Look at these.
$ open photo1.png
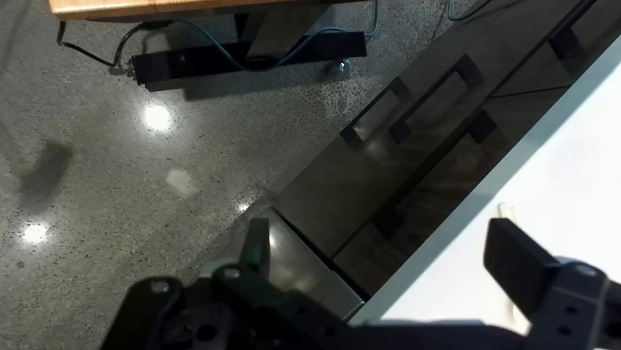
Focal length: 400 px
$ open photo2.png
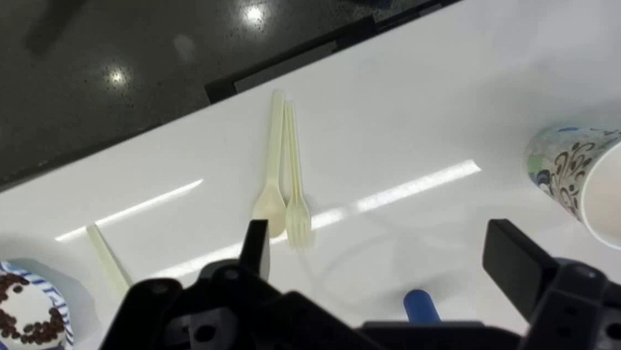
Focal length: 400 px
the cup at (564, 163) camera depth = 314 millimetres
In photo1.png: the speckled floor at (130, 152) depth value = 1164 millimetres
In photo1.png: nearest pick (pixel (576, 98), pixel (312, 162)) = pixel (576, 98)
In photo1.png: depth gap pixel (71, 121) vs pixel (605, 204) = 655 millimetres
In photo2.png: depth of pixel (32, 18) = 1234 millimetres
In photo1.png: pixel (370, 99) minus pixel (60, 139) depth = 202 millimetres
